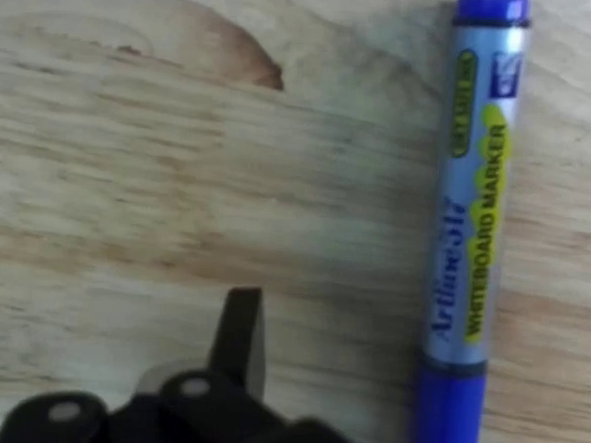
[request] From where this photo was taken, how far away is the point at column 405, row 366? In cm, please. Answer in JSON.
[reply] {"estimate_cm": 20.4}
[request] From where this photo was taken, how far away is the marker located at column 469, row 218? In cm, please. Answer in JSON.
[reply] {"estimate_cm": 17.9}
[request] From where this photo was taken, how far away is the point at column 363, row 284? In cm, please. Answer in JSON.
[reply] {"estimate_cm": 19.7}
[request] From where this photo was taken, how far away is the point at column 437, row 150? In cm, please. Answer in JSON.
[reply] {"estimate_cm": 18.6}
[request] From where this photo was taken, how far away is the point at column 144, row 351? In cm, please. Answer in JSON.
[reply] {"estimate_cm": 19.9}
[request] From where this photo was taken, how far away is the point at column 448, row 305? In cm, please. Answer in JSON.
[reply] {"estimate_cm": 18.7}
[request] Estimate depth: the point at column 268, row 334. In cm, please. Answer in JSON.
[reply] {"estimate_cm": 20.0}
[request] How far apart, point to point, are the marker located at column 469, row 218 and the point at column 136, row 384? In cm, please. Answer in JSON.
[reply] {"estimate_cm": 9.9}
